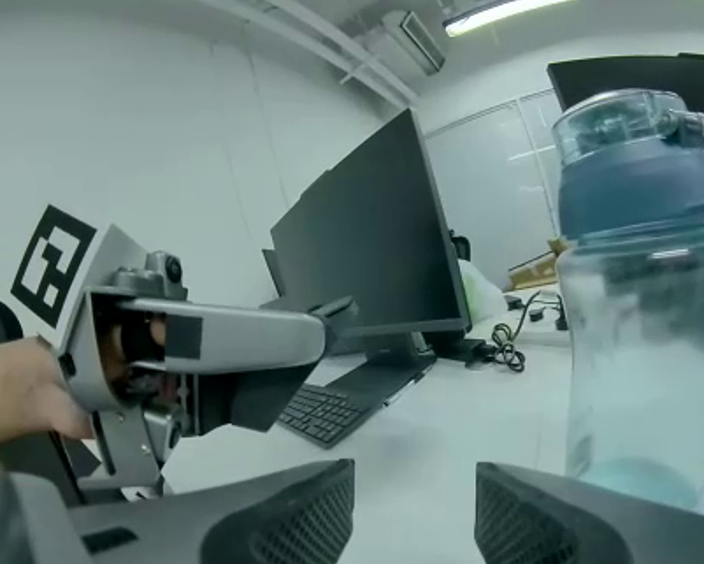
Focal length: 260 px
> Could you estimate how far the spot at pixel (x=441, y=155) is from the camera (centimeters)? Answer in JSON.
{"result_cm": 279}
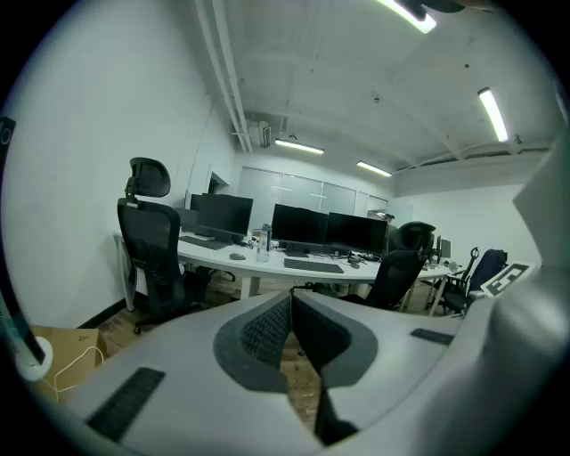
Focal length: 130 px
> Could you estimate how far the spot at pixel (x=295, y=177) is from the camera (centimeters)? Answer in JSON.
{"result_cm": 369}
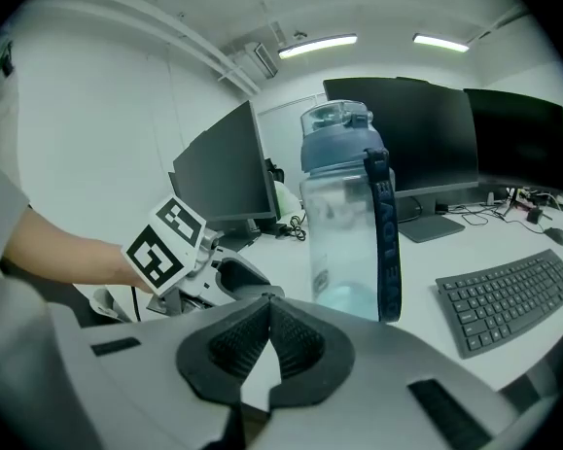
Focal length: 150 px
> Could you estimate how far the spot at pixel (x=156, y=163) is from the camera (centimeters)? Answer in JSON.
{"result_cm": 100}
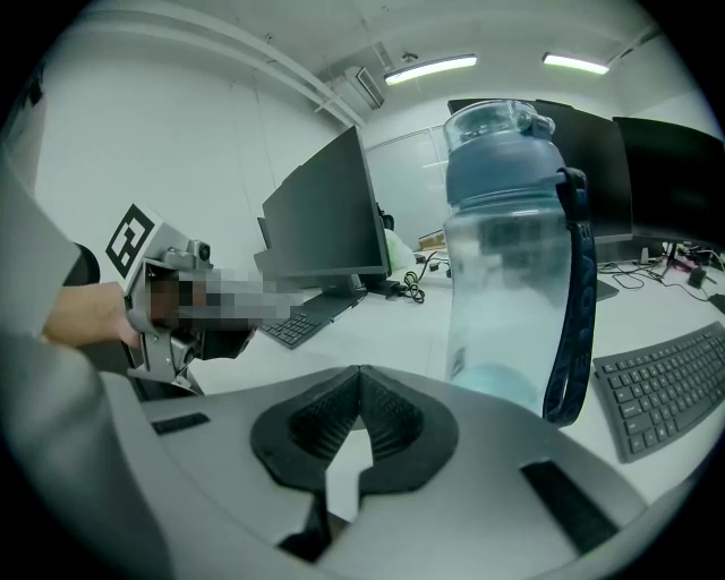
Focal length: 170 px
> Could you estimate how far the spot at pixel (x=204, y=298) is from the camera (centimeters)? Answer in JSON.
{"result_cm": 9}
